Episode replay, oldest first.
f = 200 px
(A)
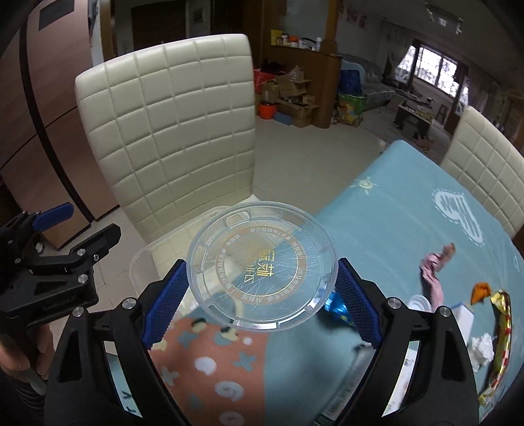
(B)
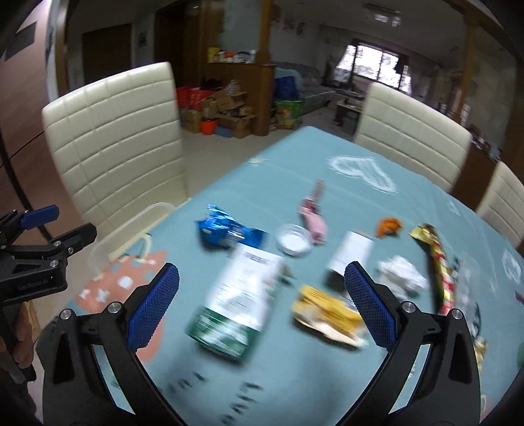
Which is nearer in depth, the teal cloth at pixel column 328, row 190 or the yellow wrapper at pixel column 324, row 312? the yellow wrapper
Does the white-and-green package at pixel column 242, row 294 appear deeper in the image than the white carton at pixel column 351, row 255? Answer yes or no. no
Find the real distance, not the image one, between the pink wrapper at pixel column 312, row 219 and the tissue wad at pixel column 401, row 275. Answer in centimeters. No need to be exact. 13 centimeters
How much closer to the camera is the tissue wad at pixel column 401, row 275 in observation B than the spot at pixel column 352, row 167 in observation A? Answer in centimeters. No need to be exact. 142 centimeters
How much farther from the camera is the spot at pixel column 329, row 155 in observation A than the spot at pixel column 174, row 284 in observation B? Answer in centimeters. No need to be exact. 160 centimeters
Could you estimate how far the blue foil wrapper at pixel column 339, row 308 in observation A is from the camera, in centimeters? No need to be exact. 14 centimeters
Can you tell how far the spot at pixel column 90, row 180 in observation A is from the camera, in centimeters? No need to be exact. 94 centimeters
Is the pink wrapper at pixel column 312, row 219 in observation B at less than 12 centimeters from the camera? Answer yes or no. no
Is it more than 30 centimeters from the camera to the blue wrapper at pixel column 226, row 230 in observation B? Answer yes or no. no
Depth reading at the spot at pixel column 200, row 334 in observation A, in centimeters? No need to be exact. 14 centimeters
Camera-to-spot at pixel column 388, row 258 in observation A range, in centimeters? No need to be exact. 20 centimeters
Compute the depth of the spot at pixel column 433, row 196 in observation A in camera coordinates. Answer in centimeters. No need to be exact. 28 centimeters
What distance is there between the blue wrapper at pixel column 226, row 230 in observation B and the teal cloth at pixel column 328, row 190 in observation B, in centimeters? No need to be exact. 20 centimeters
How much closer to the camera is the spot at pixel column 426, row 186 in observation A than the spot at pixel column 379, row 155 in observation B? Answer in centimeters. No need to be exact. 19 centimeters
